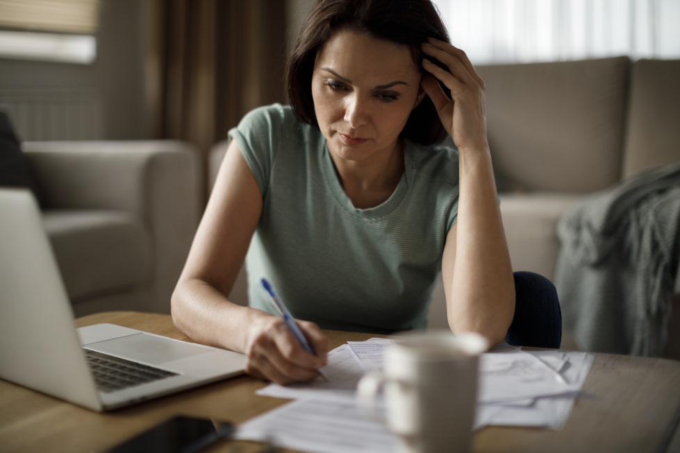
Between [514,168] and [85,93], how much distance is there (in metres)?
2.29

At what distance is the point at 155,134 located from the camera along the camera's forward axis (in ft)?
12.9

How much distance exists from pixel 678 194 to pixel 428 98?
4.34 ft

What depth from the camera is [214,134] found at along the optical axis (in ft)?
13.1

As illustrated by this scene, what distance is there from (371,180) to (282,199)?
0.17m

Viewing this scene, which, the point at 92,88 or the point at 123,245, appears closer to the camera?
the point at 123,245

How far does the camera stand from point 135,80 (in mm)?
4078

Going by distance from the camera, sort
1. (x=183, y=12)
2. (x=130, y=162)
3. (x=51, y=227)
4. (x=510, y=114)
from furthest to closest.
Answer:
(x=183, y=12)
(x=510, y=114)
(x=130, y=162)
(x=51, y=227)

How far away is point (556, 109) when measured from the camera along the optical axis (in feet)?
10.1

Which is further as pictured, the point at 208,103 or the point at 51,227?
the point at 208,103

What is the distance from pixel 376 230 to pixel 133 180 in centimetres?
155

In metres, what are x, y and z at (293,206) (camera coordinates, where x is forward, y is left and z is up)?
(1.27, 0.08, 0.04)

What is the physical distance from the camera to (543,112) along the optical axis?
3094mm

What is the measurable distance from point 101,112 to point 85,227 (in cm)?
182

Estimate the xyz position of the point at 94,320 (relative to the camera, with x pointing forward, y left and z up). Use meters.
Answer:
(1.05, 0.36, -0.14)

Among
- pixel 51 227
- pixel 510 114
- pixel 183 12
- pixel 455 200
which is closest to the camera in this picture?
pixel 455 200

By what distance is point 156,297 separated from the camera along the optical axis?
259 centimetres

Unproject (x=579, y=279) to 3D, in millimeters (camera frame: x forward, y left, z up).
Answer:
(2289, -777, -173)

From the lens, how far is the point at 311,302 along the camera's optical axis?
1.26 metres

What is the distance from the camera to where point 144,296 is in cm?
253

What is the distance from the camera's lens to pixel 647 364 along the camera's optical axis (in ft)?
2.70

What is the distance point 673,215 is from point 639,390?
5.34 feet

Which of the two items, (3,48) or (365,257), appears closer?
(365,257)
